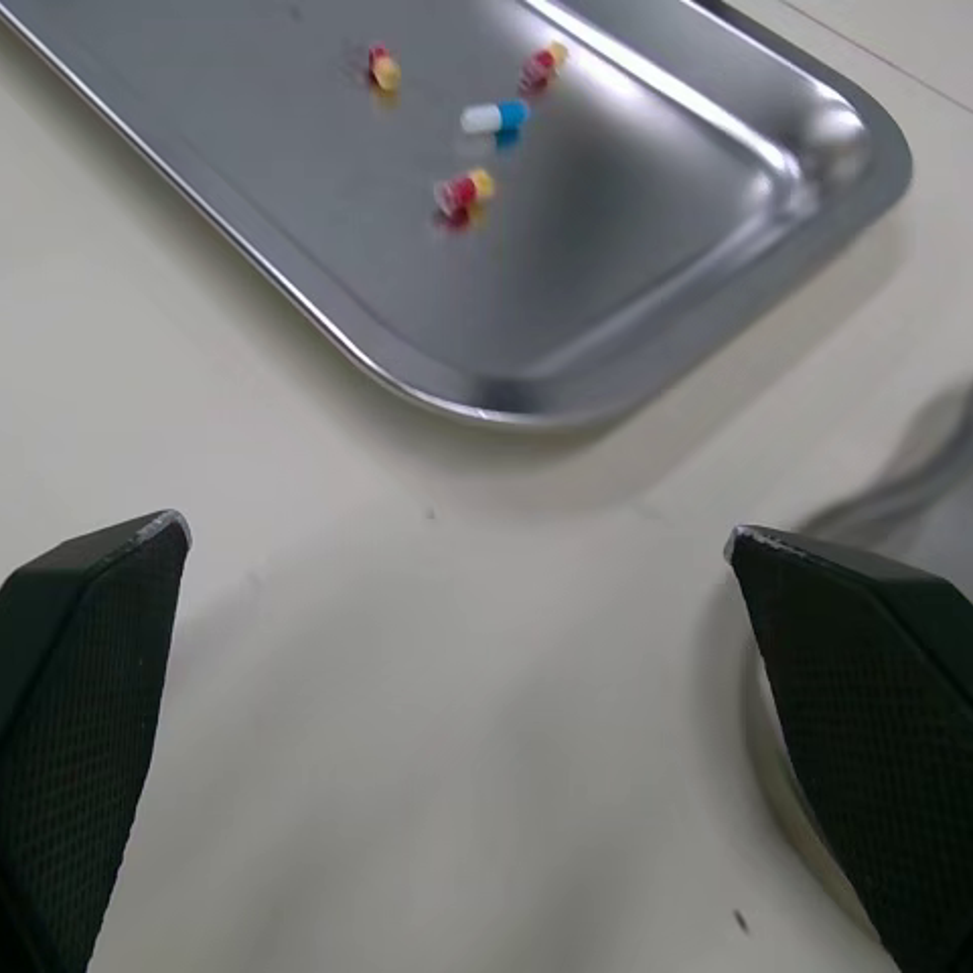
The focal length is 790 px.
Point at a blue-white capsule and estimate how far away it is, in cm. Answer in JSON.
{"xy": [485, 120], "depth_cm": 24.8}
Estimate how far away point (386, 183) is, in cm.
23.2
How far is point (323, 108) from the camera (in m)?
0.248
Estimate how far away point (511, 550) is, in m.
0.172
